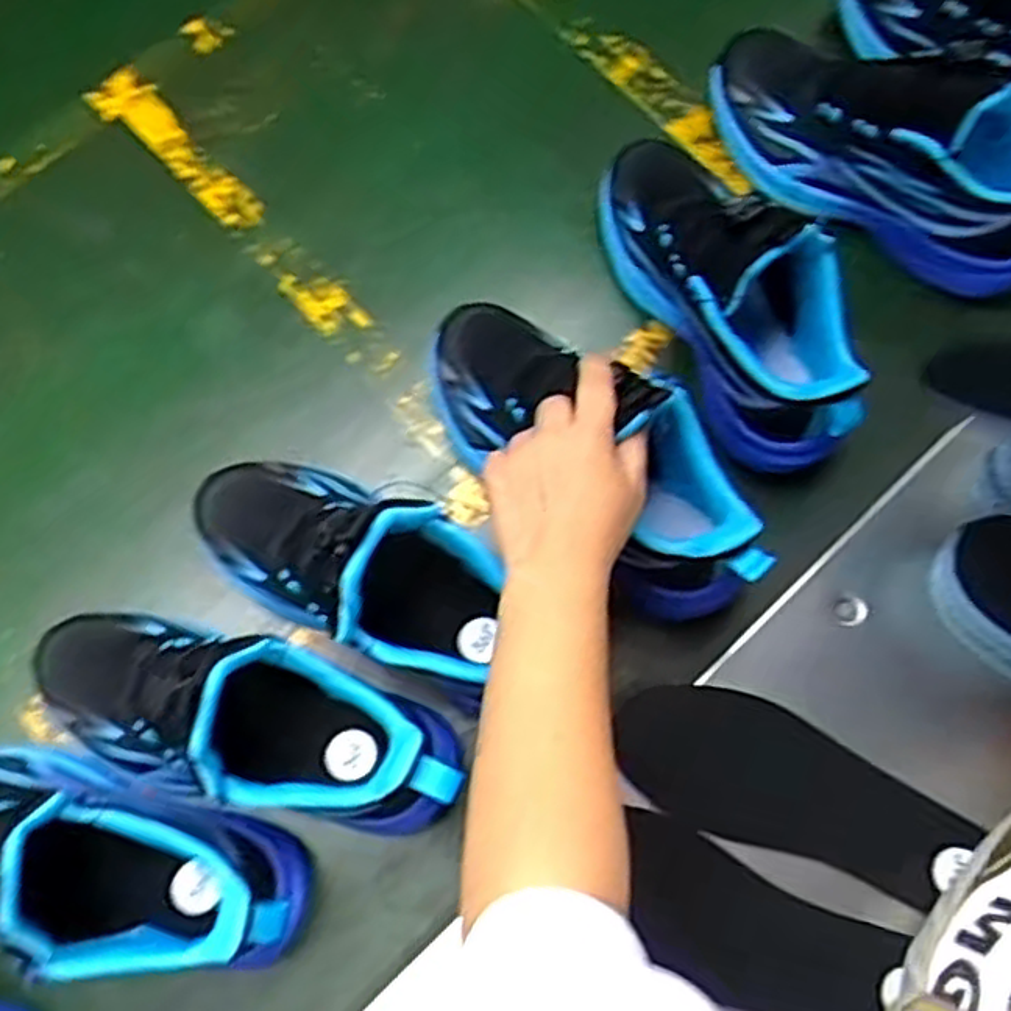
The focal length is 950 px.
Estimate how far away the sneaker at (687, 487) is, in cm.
55.6
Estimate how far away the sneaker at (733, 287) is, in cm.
58.1
